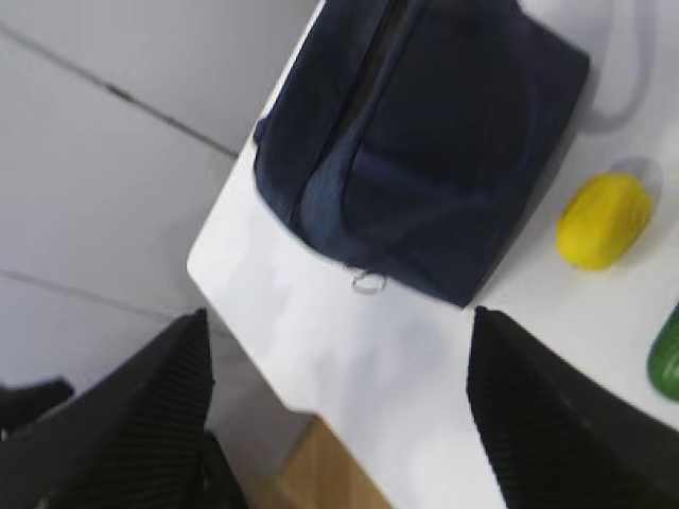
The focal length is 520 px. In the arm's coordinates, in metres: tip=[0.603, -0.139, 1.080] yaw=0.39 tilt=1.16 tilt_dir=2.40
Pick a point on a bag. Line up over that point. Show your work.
Bag: at (424, 148)
Going straight down, the gripper lands at: (673, 462)
Offset right in the image ≈ -0.055 m
Offset up in the image ≈ 0.184 m
Image right, in the arm's axes = (cos(yaw), sin(yaw)) = (cos(0.39), sin(0.39)) = (0.925, 0.380)
Image up, in the arm's axes = (-sin(yaw), cos(yaw)) = (-0.380, 0.925)
Move = offset right * image right + offset up * image up = -0.055 * (0.925, 0.380) + 0.184 * (-0.380, 0.925) = (-0.121, 0.149) m
Goal = tip + move = (0.603, -0.139) + (-0.121, 0.149) = (0.482, 0.010) m
Distance to move = sqrt((-0.121)^2 + 0.149^2) = 0.192 m
Lined up to begin with (within 0.02 m)? 0.192 >= 0.02, so no
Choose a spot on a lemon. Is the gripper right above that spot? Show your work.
Lemon: at (603, 220)
Going straight down, the gripper lands at: (673, 462)
Offset right in the image ≈ 0.015 m (as if seen from straight overhead; perspective puts the point's pixel left of the landing spot)
Offset up in the image ≈ 0.134 m
Image right, in the arm's axes = (cos(yaw), sin(yaw)) = (cos(0.39), sin(0.39)) = (0.925, 0.380)
Image up, in the arm's axes = (-sin(yaw), cos(yaw)) = (-0.380, 0.925)
Move = offset right * image right + offset up * image up = 0.015 * (0.925, 0.380) + 0.134 * (-0.380, 0.925) = (-0.037, 0.130) m
Goal = tip + move = (0.603, -0.139) + (-0.037, 0.130) = (0.566, -0.009) m
Distance to move = sqrt((-0.037)^2 + 0.130^2) = 0.135 m
Lined up (within 0.02 m)? 0.135 >= 0.02, so no
